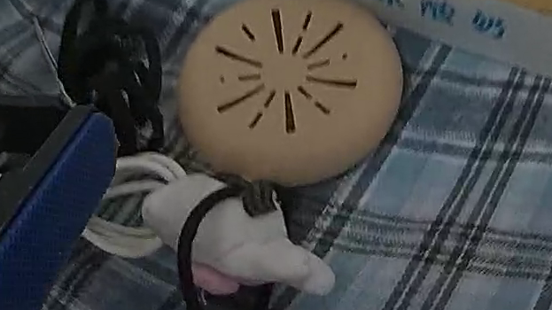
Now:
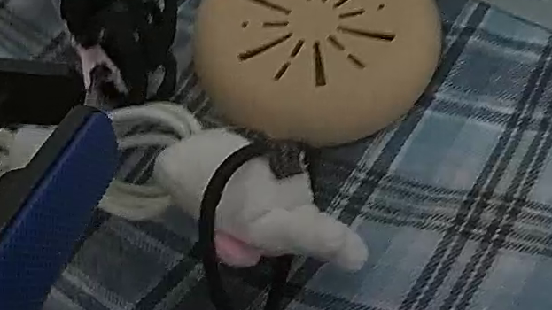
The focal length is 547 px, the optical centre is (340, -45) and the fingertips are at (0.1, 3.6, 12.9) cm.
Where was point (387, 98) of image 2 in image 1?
[353, 139]
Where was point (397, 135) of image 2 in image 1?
[366, 173]
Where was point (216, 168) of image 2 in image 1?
[194, 207]
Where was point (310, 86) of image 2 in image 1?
[282, 132]
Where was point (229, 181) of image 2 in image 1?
[205, 218]
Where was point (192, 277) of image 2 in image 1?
[183, 306]
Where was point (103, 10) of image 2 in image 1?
[95, 74]
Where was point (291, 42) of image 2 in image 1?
[264, 93]
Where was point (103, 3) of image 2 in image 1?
[95, 67]
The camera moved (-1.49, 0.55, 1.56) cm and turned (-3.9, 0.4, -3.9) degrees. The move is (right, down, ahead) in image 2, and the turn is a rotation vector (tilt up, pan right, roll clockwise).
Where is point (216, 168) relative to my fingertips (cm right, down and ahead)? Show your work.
Same point in image 1: (194, 207)
Lens distortion: too large to triangulate
Depth: about 11.5 cm
Right of the camera: about -2.8 cm
Down from the camera: about 4.8 cm
Offset = (right, down, depth) - fingertips = (-2.8, 4.8, 11.5) - (0.1, 3.6, 12.9) = (-2.9, 1.2, -1.4) cm
Would closing now pinch that exact spot? maybe
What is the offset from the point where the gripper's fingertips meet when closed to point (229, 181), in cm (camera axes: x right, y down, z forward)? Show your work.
Same point in image 1: (205, 218)
Lens distortion: too large to triangulate
Depth: about 11.4 cm
Right of the camera: about -2.5 cm
Down from the camera: about 5.1 cm
Offset = (right, down, depth) - fingertips = (-2.5, 5.1, 11.4) - (0.1, 3.6, 12.9) = (-2.6, 1.5, -1.5) cm
Would closing now pinch that exact spot? maybe
